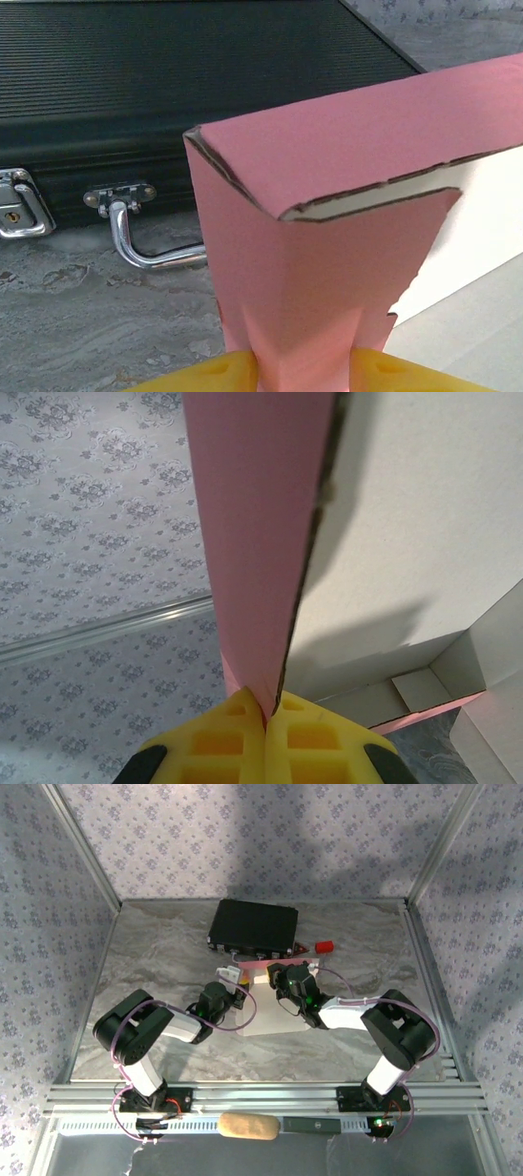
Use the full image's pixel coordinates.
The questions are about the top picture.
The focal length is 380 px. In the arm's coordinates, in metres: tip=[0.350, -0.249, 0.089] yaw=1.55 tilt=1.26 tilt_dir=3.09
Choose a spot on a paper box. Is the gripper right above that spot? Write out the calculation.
Paper box: pixel (367, 143)
Where the gripper would land: (301, 370)
Error right in the picture ≈ 0.008 m
Error up in the picture ≈ 0.015 m
Picture right, in the arm's axes = (cos(yaw), sin(yaw)) = (cos(1.55), sin(1.55)) = (0.021, 1.000)
Picture up, in the arm's axes = (-sin(yaw), cos(yaw)) = (-1.000, 0.021)
Move = error right × picture right + error up × picture up = 0.008 × (0.021, 1.000) + 0.015 × (-1.000, 0.021) = (-0.015, 0.008) m
New position = tip + move = (0.350, -0.249) + (-0.015, 0.008) = (0.335, -0.241) m
Distance to move = √((-0.015)² + 0.008²) = 0.017 m
Lined up (within 0.02 m)? 0.017 < 0.02, so yes
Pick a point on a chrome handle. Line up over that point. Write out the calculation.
Chrome handle: pixel (132, 254)
Where the gripper would land: (301, 370)
Error right in the picture ≈ -0.081 m
Error up in the picture ≈ 0.084 m
Picture right, in the arm's axes = (cos(yaw), sin(yaw)) = (cos(1.55), sin(1.55)) = (0.021, 1.000)
Picture up, in the arm's axes = (-sin(yaw), cos(yaw)) = (-1.000, 0.021)
Move = error right × picture right + error up × picture up = -0.081 × (0.021, 1.000) + 0.084 × (-1.000, 0.021) = (-0.086, -0.079) m
New position = tip + move = (0.350, -0.249) + (-0.086, -0.079) = (0.264, -0.328) m
Distance to move = √((-0.086)² + (-0.079)²) = 0.117 m
Lined up before the move (within 0.02 m)? 0.117 ≥ 0.02, so no
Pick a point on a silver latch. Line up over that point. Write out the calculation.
Silver latch: pixel (15, 205)
Where the gripper would land: (301, 370)
Error right in the picture ≈ -0.136 m
Error up in the picture ≈ 0.093 m
Picture right, in the arm's axes = (cos(yaw), sin(yaw)) = (cos(1.55), sin(1.55)) = (0.021, 1.000)
Picture up, in the arm's axes = (-sin(yaw), cos(yaw)) = (-1.000, 0.021)
Move = error right × picture right + error up × picture up = -0.136 × (0.021, 1.000) + 0.093 × (-1.000, 0.021) = (-0.096, -0.134) m
New position = tip + move = (0.350, -0.249) + (-0.096, -0.134) = (0.254, -0.383) m
Distance to move = √((-0.096)² + (-0.134)²) = 0.165 m
Lined up before the move (within 0.02 m)? 0.165 ≥ 0.02, so no
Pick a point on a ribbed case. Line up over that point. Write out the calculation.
Ribbed case: pixel (129, 77)
Where the gripper would land: (301, 370)
Error right in the picture ≈ -0.098 m
Error up in the picture ≈ 0.169 m
Picture right, in the arm's axes = (cos(yaw), sin(yaw)) = (cos(1.55), sin(1.55)) = (0.021, 1.000)
Picture up, in the arm's axes = (-sin(yaw), cos(yaw)) = (-1.000, 0.021)
Move = error right × picture right + error up × picture up = -0.098 × (0.021, 1.000) + 0.169 × (-1.000, 0.021) = (-0.171, -0.094) m
New position = tip + move = (0.350, -0.249) + (-0.171, -0.094) = (0.179, -0.343) m
Distance to move = √((-0.171)² + (-0.094)²) = 0.195 m
Lined up before the move (within 0.02 m)? 0.195 ≥ 0.02, so no
